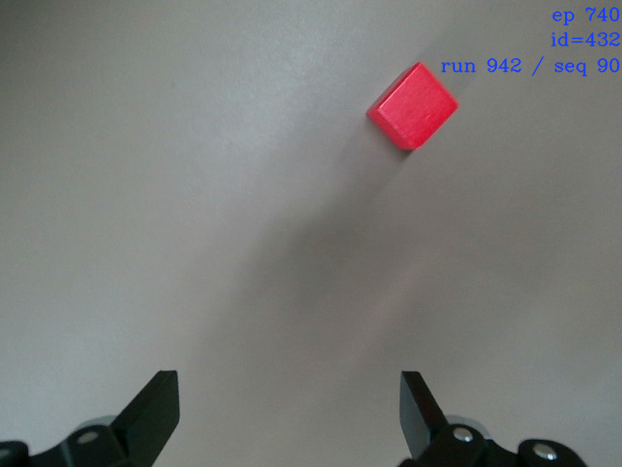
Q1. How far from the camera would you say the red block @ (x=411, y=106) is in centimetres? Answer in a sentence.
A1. The camera is 29.9 centimetres from the red block @ (x=411, y=106).

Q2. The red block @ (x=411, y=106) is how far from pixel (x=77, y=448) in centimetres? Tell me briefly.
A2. Looks like 29.2 centimetres.

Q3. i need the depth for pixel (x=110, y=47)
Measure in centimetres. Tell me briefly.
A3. 31.8 centimetres from the camera.

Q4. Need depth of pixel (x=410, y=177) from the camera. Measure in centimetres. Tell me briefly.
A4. Somewhere near 35.9 centimetres.

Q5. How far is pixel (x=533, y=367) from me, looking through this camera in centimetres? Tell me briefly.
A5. Roughly 41.4 centimetres.

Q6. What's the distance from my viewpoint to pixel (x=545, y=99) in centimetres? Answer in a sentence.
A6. Pixel (x=545, y=99) sits about 35.1 centimetres away.

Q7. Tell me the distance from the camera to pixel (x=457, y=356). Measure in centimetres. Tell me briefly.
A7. Maybe 40.5 centimetres.

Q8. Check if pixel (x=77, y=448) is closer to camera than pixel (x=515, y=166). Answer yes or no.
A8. Yes.

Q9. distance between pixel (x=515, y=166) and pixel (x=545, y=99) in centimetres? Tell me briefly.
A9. Just about 6.6 centimetres.

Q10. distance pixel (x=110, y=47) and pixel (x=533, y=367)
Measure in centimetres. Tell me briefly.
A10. 52.6 centimetres

